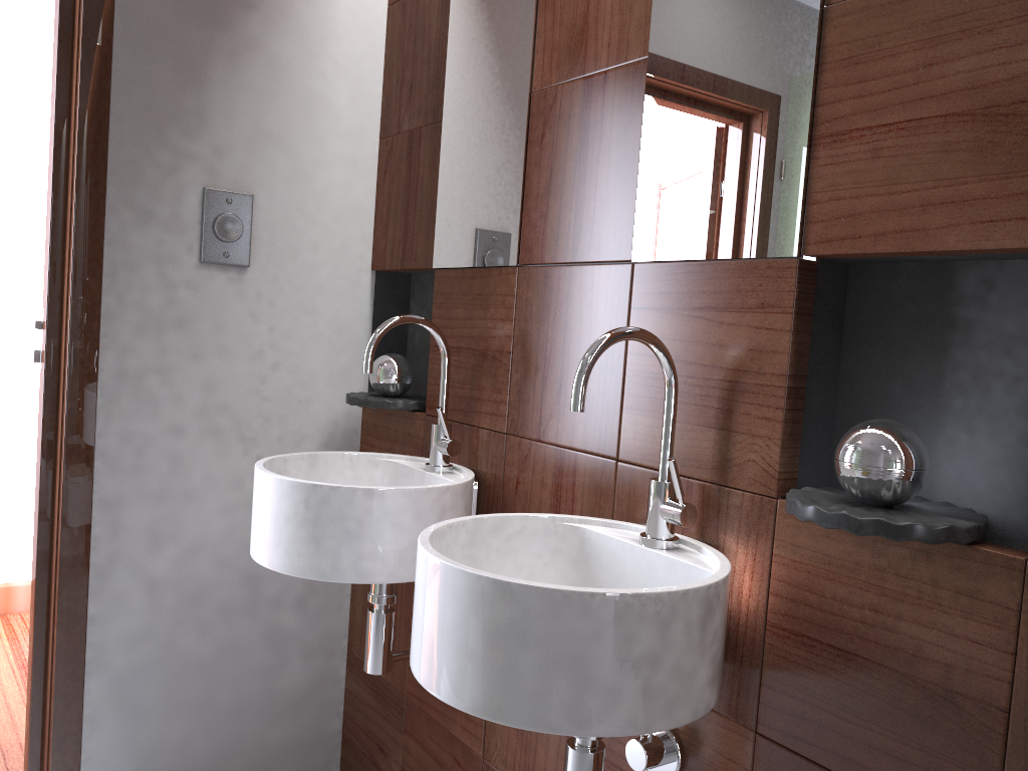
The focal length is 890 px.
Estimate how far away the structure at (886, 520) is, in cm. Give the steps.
Edges: (786, 507), (988, 525)
True span ≈ 24.1 cm
Span in the image = √((988 - 786)² + (525 - 507)²) = 203 px
Distance from the camera = focal length × true span / span in the image = 890 × 24.1 / 203 = 105.7 cm
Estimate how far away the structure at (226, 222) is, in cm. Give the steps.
Edges: (228, 190), (224, 264)
True span ≈ 16.4 cm
Span in the image = √((228 - 224)² + (264 - 190)²) = 74 px
Distance from the camera = focal length × true span / span in the image = 890 × 16.4 / 74 = 197.2 cm
